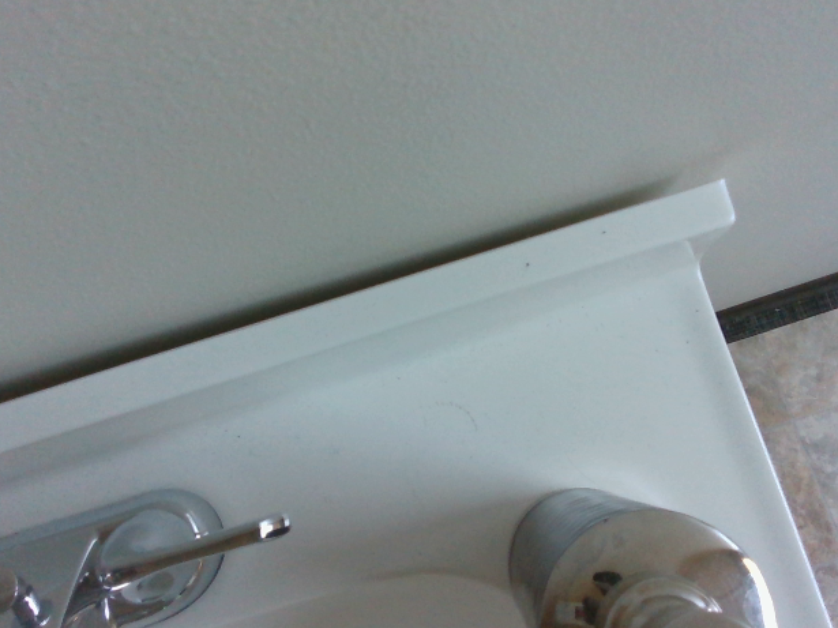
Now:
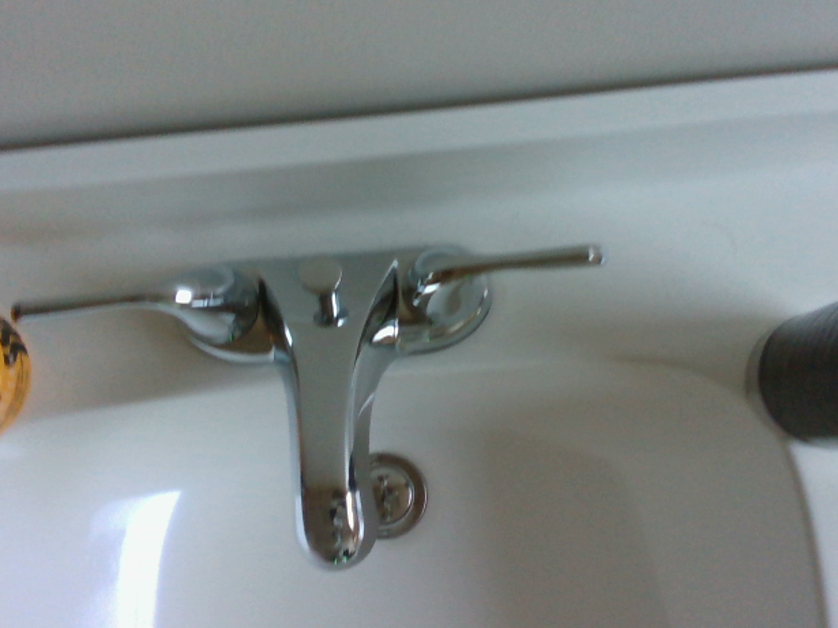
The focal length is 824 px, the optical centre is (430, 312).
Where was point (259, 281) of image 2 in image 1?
out of view
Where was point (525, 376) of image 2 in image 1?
[275, 620]
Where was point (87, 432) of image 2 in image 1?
out of view
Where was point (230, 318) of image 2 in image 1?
out of view
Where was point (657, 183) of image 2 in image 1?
[381, 372]
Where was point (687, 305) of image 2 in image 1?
[436, 500]
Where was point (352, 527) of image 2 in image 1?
out of view
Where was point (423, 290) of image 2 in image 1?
[110, 588]
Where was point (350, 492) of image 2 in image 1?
out of view
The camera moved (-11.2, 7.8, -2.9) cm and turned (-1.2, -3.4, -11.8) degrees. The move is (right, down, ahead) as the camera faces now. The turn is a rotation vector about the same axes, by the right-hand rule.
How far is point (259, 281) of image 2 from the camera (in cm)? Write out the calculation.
In image 1: out of view, so can't triangulate
Estimated depth ≈ 36.0 cm
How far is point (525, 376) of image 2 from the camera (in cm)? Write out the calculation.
In image 1: (275, 620)
Lens distortion: small
With the camera's turn undone = (275, 620) rotated by (1.2, 3.4, 11.8) degrees = (269, 565)
Disparity in x = 269 - 525 = -256 px
Pixels from centre = 269 - 430 = -161 px
Depth = (focal length × move right - pixels from centre × move ahead) / disparity = (824 × (-11.2) - (-161) × (-2.9)) / (-256) = (-9228.8 - 466.9) / (-256) = -9695.7 / (-256) = 37.9 cm
